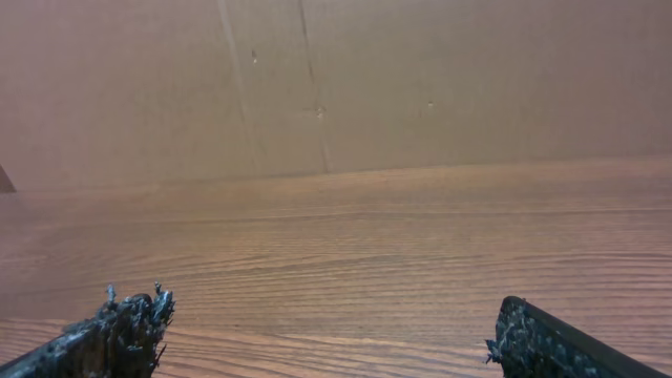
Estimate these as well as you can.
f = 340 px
How far does the camera sit from the spot at (250,152)? Use a full sentence. Answer: The spot at (250,152) is at a depth of 67.4 cm.
How far does the camera sit from the spot at (120,15)? Use a full sentence. Answer: The spot at (120,15) is at a depth of 61.1 cm.
How far does the camera sit from the spot at (425,223)? Use a full sentence. Answer: The spot at (425,223) is at a depth of 45.1 cm.
